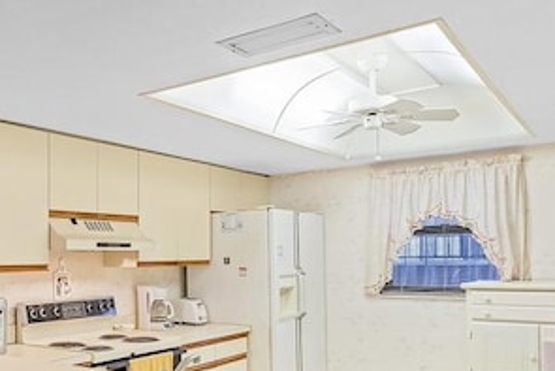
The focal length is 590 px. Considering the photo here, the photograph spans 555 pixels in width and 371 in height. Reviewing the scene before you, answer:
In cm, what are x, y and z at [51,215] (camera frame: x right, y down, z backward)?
(-125, 16, -315)

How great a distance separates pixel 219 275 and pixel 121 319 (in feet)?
2.84

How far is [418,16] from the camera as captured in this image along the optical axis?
199 cm

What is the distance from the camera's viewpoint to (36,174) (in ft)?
10.1

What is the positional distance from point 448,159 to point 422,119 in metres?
1.52

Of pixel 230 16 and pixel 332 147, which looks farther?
pixel 332 147

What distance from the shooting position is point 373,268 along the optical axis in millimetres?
4820

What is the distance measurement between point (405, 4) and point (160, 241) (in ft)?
8.36

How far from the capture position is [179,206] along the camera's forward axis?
4.18 metres

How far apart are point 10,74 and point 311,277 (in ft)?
10.2

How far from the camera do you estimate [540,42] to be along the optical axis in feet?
7.57

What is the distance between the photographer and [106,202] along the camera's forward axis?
11.6 feet

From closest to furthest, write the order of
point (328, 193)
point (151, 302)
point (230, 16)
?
point (230, 16) → point (151, 302) → point (328, 193)

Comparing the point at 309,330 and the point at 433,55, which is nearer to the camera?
the point at 433,55

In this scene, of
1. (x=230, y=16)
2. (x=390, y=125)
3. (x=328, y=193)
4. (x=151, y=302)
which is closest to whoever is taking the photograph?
(x=230, y=16)

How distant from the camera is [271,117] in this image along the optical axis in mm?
3706

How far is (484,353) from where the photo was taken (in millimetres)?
3959

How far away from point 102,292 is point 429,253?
2500mm

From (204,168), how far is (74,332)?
1.58m

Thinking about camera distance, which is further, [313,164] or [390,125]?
[313,164]

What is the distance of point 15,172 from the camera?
295 centimetres

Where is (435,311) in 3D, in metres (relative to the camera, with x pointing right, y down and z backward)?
(1.15, 0.96, -4.65)

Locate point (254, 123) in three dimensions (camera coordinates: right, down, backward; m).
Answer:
(-0.15, -0.35, -3.54)
